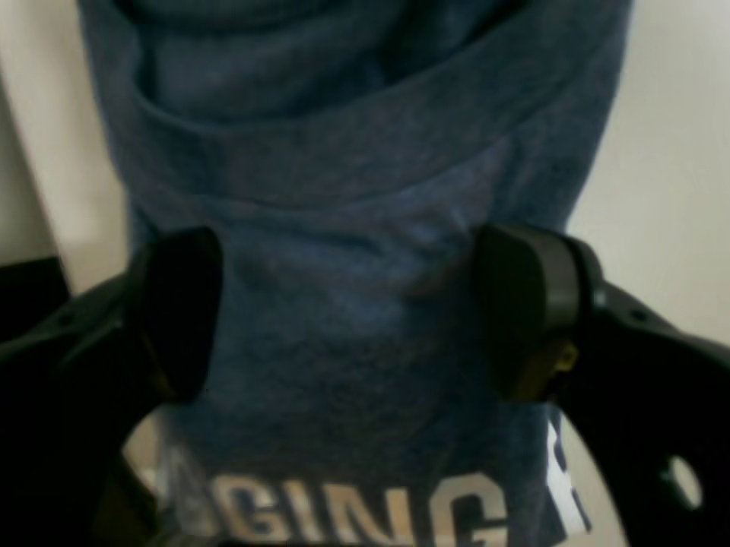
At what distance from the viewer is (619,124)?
0.114m

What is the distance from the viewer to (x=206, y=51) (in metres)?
0.129

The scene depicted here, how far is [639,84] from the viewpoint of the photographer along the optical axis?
0.114 meters

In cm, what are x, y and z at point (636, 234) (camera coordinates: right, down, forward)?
(8.2, -1.2, 12.6)

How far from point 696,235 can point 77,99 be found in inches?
9.40

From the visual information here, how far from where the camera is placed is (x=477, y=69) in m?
0.102

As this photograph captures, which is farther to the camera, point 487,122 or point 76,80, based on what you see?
point 76,80

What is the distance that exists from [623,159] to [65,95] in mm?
219

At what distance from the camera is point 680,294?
125 millimetres

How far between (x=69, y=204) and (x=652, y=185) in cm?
23.9

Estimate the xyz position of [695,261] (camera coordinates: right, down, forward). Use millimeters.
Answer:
(98, -3, 122)

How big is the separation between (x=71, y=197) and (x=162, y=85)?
0.102 metres

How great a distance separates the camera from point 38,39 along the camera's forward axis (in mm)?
174

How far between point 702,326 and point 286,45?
15.1 cm

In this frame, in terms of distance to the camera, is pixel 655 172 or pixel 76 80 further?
pixel 76 80

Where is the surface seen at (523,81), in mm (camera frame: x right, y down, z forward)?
(39, -47, 101)

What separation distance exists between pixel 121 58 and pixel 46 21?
0.076m

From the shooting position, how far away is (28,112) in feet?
0.614

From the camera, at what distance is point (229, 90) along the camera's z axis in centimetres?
12.9

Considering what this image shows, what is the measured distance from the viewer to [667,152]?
117 millimetres

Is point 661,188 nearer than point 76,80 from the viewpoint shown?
Yes
